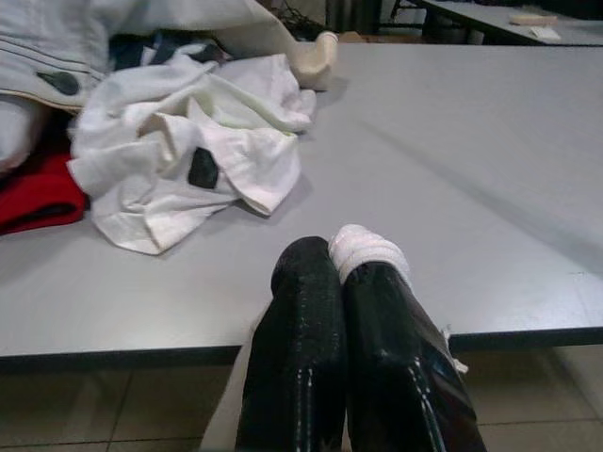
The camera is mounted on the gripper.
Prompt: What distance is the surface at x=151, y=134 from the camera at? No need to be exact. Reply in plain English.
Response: The surface at x=151, y=134 appears at a camera distance of 10 in.

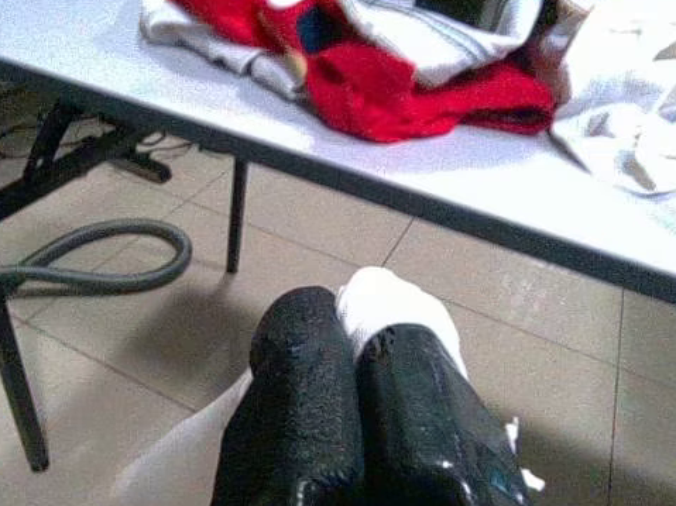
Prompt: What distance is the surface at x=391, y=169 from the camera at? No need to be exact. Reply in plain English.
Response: The surface at x=391, y=169 appears at a camera distance of 12 in.

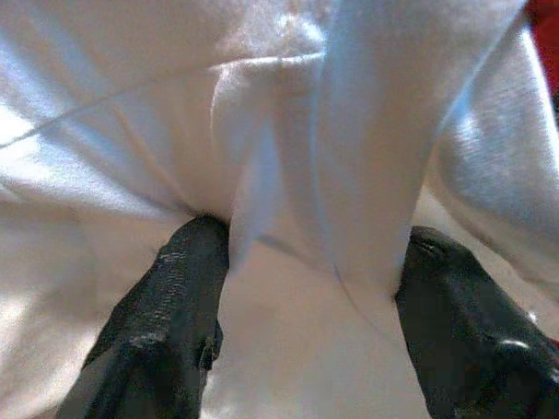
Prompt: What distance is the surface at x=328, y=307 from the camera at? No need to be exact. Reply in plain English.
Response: The surface at x=328, y=307 appears at a camera distance of 4 in.

